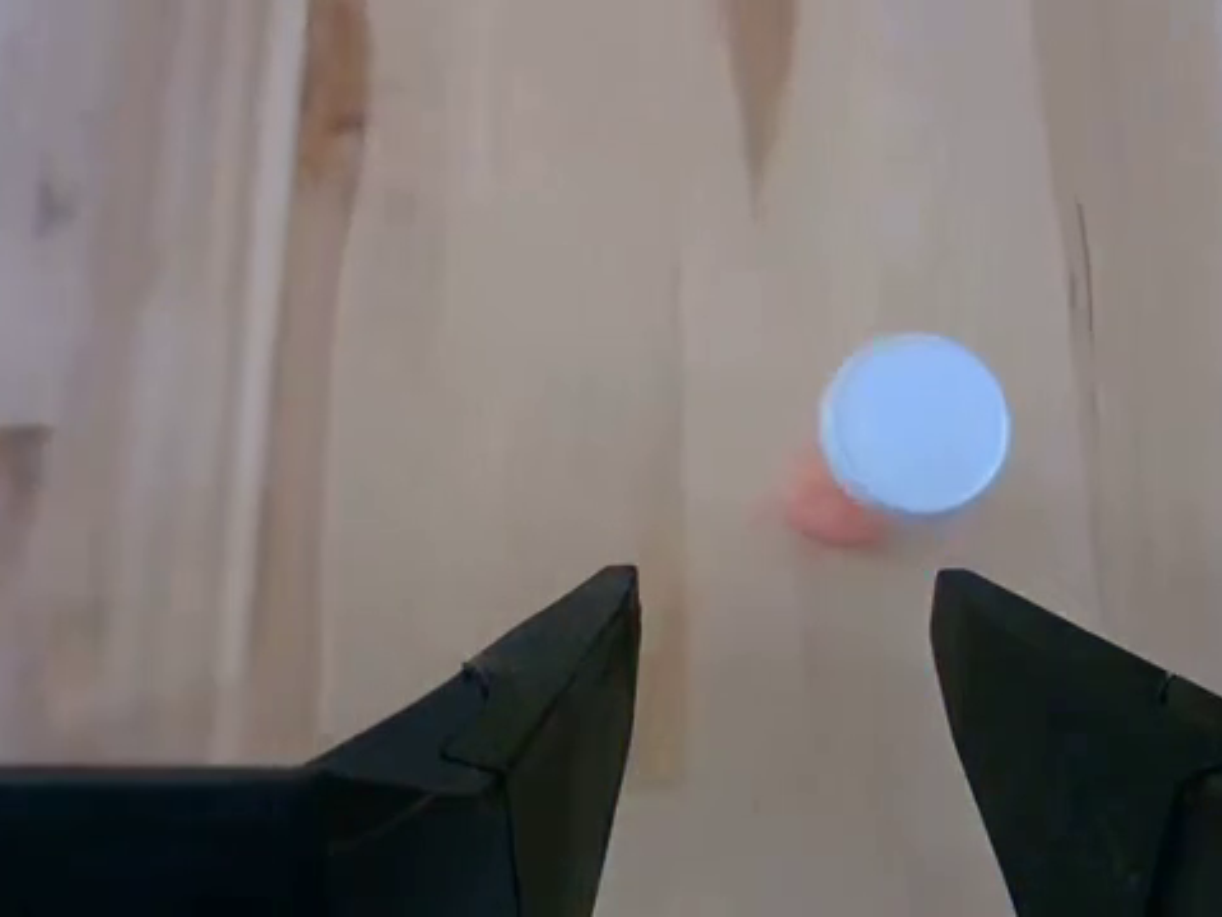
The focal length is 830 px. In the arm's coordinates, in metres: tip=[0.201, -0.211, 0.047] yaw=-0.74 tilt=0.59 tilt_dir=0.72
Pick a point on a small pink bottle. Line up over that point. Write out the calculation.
Small pink bottle: at (887, 459)
Going straight down, the gripper lands at: (753, 630)
Error right in the picture ≈ 0.012 m
Error up in the picture ≈ 0.021 m
Picture right, in the arm's axes = (cos(yaw), sin(yaw)) = (cos(-0.74), sin(-0.74)) = (0.738, -0.674)
Picture up, in the arm's axes = (-sin(yaw), cos(yaw)) = (0.674, 0.738)
Move = error right × picture right + error up × picture up = 0.012 × (0.738, -0.674) + 0.021 × (0.674, 0.738) = (0.023, 0.007) m
New position = tip + move = (0.201, -0.211) + (0.023, 0.007) = (0.224, -0.204) m
Length of the move = √(0.023² + 0.007²) = 0.024 m
Lined up to begin with (within 0.02 m)? 0.024 ≥ 0.02, so no
